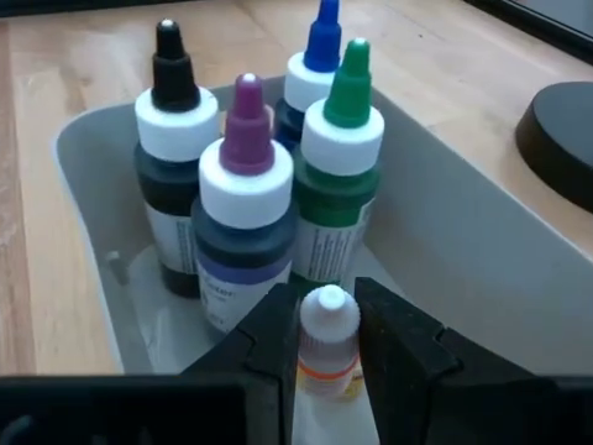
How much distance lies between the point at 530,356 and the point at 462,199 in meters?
0.063

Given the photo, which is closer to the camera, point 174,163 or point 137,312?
point 174,163

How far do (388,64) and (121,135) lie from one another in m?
0.299

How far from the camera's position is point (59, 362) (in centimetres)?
16.8

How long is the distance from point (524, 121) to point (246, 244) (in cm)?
27.7

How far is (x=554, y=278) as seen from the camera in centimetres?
13.2

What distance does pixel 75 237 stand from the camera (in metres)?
0.214

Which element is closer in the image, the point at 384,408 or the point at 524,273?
the point at 384,408

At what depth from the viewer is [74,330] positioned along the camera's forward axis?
17.8cm

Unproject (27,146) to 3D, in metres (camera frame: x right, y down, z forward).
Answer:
(-0.179, -0.051, 0.261)

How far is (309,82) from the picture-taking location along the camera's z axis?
0.503 ft

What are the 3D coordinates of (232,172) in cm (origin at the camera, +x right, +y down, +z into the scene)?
(-1.8, -1.4, 11.2)

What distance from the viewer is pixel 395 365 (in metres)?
0.074

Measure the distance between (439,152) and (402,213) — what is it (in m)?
0.039

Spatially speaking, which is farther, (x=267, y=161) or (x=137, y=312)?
(x=137, y=312)

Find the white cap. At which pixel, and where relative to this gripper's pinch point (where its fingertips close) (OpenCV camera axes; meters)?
[329, 310], offset (-0.001, 0.001, -0.018)

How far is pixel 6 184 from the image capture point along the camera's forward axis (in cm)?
23.6

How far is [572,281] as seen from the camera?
127 millimetres
